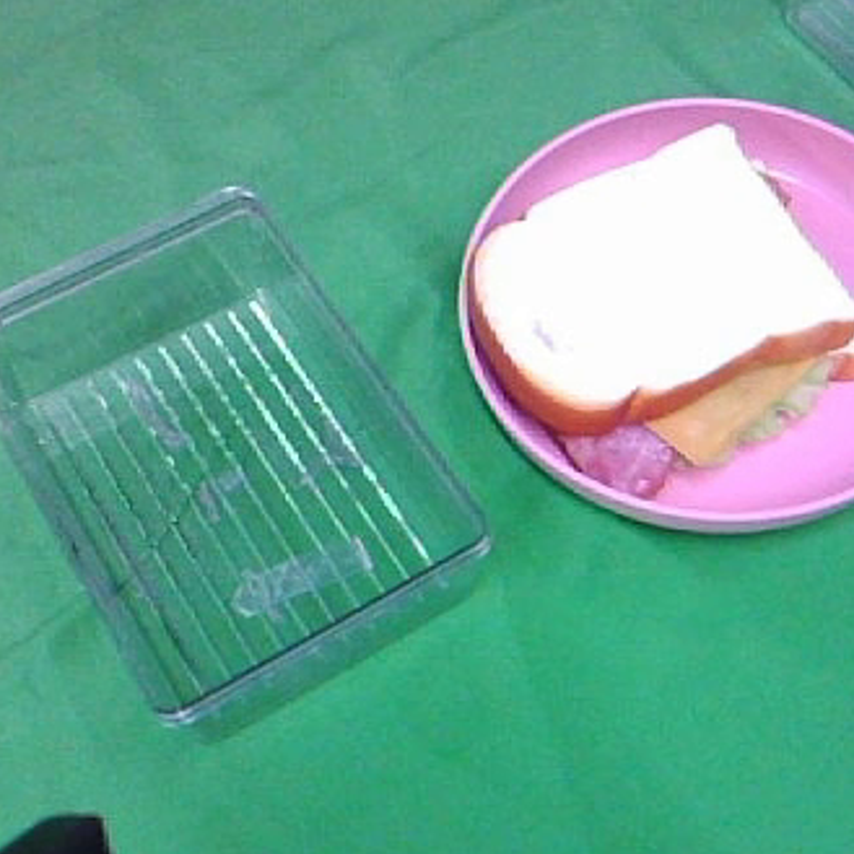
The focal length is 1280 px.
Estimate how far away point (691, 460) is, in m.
0.491
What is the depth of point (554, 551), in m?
0.504
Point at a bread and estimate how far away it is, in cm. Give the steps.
Position in the image: (663, 279)
Endpoints: (497, 376), (806, 240)
Apparent size = √((806 − 497)² + (376 − 240)²) = 338 px
Physical size ≈ 13.2 cm
Distance from the camera = focal length × physical size / apparent size = 1280 × 13.2 / 338 = 50.0 cm
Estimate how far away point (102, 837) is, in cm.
11.4
